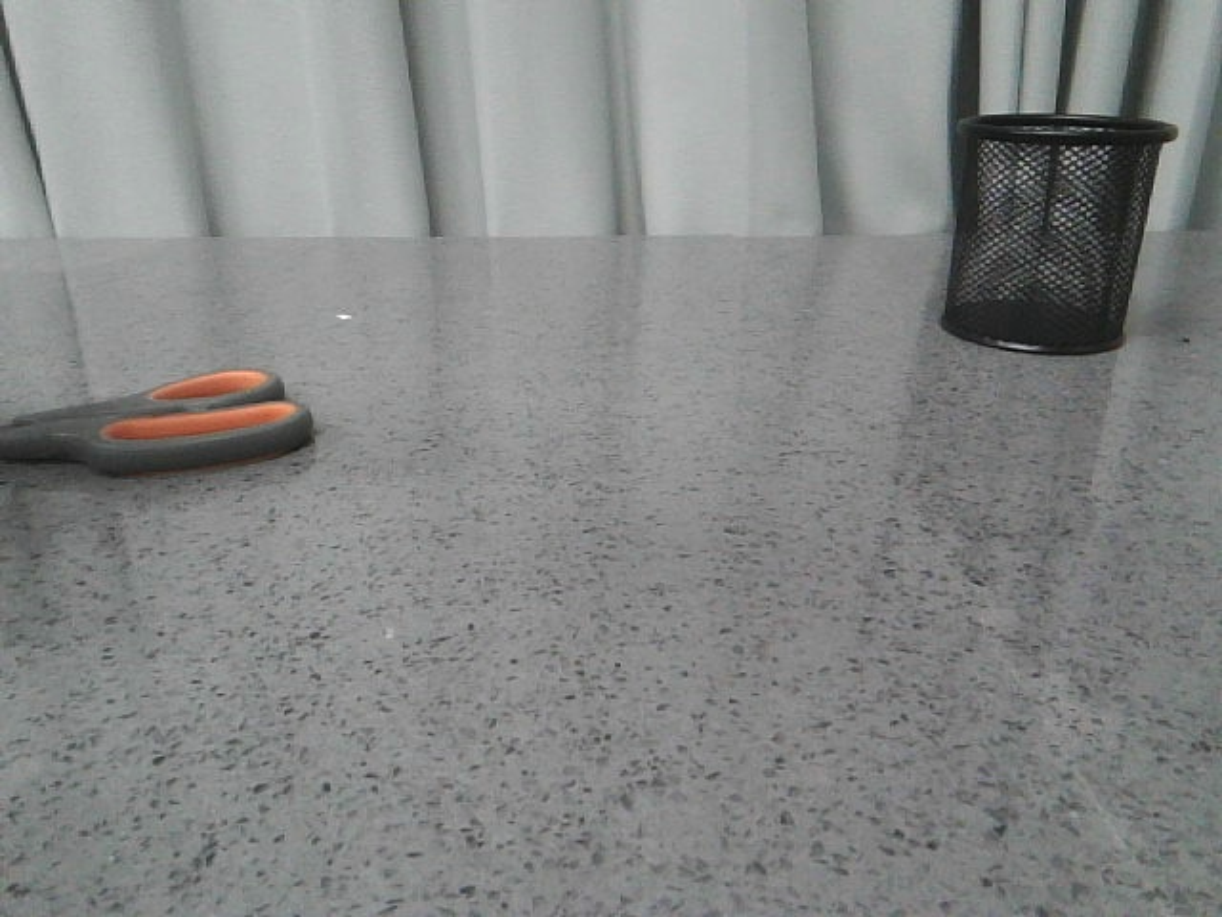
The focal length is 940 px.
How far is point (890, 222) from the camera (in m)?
0.708
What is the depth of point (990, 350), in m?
0.432
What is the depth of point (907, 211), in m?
0.707
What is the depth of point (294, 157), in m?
0.694
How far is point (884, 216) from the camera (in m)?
0.708
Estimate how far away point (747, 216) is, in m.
0.666
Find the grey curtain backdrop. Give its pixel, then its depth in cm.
(327, 117), 63.9 cm
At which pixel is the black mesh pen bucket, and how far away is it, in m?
(1051, 266), 0.411 m
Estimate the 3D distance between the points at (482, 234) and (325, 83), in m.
0.149
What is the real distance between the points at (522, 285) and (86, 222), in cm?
31.0
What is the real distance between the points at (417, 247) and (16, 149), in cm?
27.6
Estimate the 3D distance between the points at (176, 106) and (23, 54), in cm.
10.1
